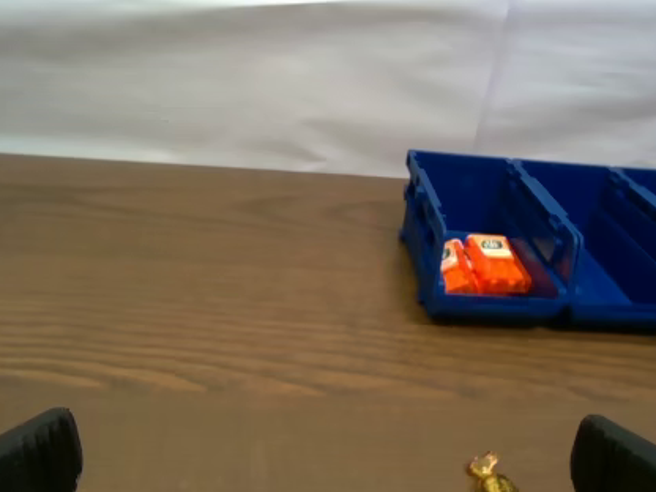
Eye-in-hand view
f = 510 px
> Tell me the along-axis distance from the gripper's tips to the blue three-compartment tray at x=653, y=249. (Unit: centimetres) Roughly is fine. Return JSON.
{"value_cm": 32}
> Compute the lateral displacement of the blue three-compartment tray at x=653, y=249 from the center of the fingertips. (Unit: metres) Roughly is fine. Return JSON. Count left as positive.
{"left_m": -0.25}
